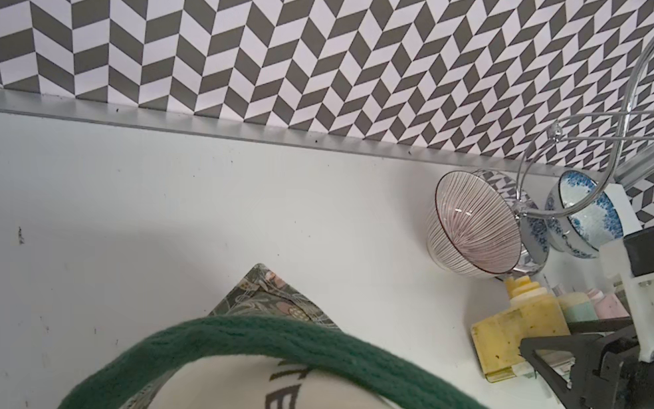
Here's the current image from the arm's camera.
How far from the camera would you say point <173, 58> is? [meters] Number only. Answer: 0.419
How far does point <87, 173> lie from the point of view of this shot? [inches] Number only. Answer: 15.2
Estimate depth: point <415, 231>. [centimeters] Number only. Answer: 55.4
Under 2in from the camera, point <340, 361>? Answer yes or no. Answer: no
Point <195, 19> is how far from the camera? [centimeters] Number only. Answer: 40.1
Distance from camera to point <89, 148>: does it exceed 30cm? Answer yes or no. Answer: yes
